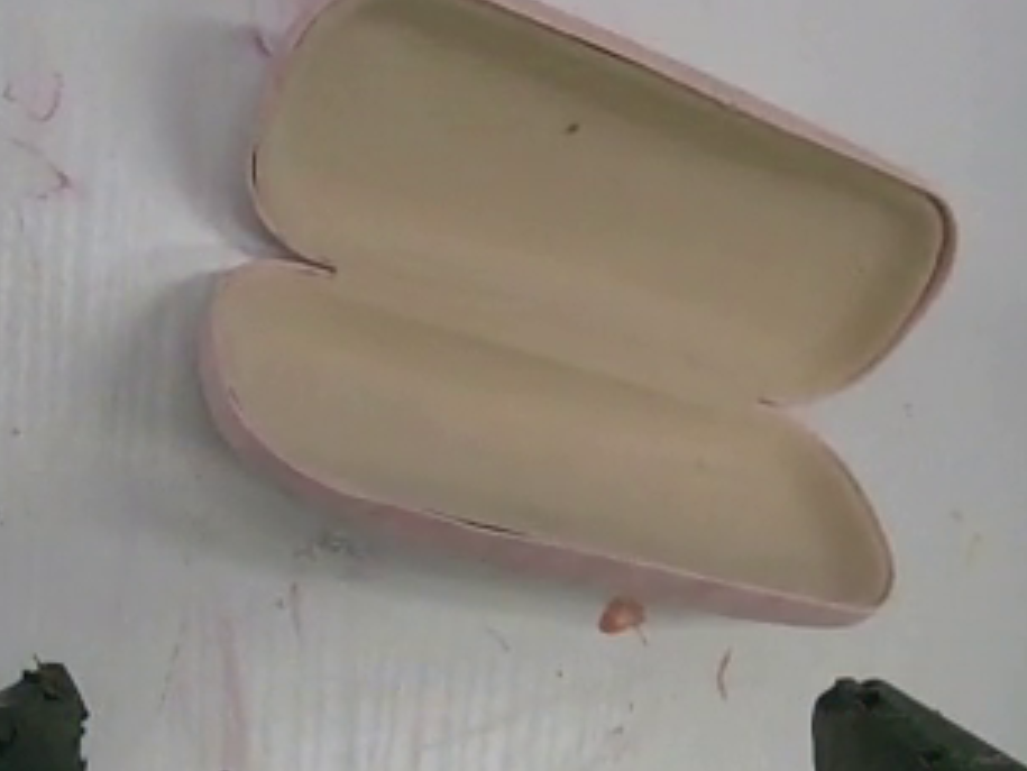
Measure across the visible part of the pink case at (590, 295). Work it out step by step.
Real span ≈ 9.9 cm
Endpoints: (513, 567), (658, 59)
Span in pixels = √((658 − 513)² + (567 − 59)²) = 528 px
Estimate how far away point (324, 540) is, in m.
0.271
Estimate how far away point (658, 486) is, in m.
0.304
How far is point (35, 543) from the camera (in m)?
0.243
